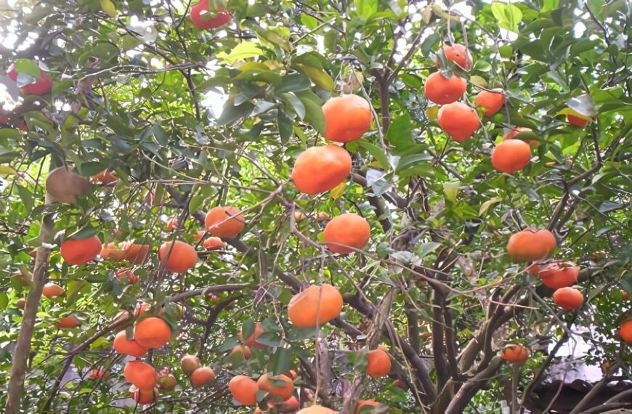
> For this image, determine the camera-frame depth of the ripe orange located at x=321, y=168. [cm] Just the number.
107.4
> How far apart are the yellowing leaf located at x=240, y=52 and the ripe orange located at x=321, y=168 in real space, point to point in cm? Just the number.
19.3
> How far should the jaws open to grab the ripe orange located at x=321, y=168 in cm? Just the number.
7.9
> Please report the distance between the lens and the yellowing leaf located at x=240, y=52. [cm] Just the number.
112.2
